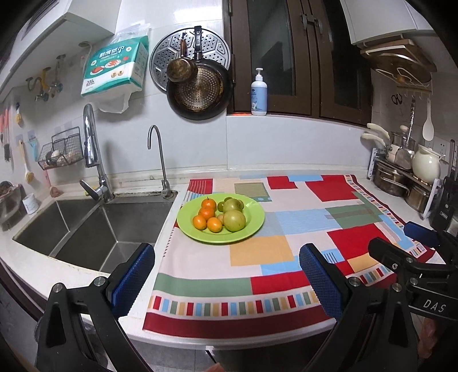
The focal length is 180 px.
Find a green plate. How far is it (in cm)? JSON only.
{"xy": [253, 212], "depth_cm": 45.2}
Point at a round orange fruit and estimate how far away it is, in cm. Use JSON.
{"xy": [213, 224], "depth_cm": 38.6}
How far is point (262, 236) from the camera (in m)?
0.384
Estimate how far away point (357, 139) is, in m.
0.623
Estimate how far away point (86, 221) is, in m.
0.481
